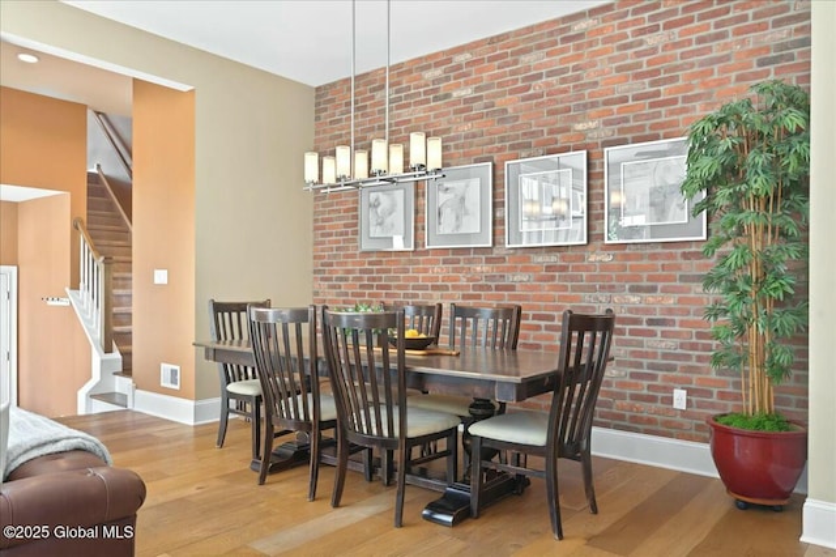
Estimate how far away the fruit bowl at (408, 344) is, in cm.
339.2
